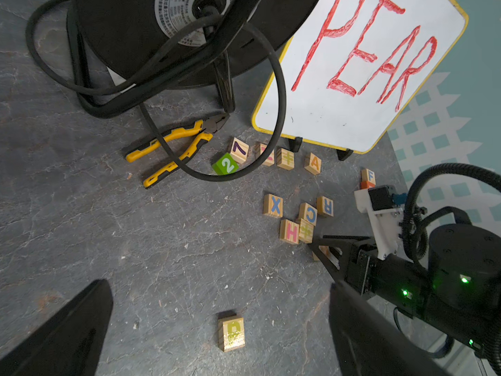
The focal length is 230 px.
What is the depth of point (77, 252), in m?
0.245
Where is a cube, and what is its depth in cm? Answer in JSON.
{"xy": [225, 166], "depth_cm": 35.0}
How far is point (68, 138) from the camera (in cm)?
27.2
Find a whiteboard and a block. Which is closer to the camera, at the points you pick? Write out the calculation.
Whiteboard: pixel (385, 24), depth ≈ 35.4 cm
Block: pixel (230, 325), depth ≈ 28.4 cm
Depths: 28.4 < 35.4
Closer to the camera: block
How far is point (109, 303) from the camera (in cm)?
9.8
